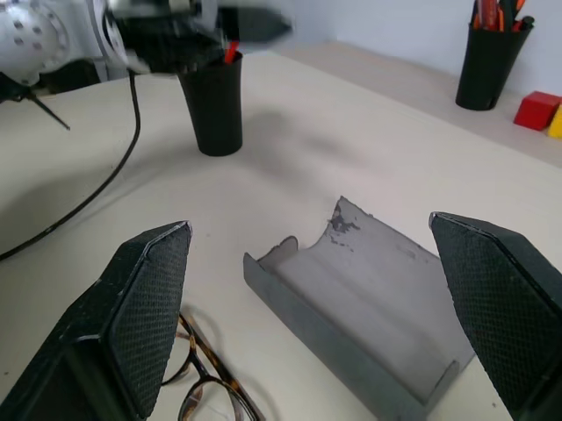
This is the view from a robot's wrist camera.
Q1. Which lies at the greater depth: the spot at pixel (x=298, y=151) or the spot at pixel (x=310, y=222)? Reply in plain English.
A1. The spot at pixel (x=298, y=151) is farther.

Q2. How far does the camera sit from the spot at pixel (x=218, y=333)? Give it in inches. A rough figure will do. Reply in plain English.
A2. Roughly 10 inches.

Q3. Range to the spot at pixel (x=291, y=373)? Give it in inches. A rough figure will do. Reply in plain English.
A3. The camera is 9 inches from the spot at pixel (x=291, y=373).

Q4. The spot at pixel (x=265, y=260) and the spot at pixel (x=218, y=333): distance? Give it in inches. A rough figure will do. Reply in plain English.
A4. They're about 3 inches apart.

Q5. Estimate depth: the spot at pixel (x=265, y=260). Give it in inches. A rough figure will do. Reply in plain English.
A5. 11 inches or so.

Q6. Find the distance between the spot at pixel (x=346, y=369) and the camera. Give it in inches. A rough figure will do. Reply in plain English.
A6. It's about 9 inches away.

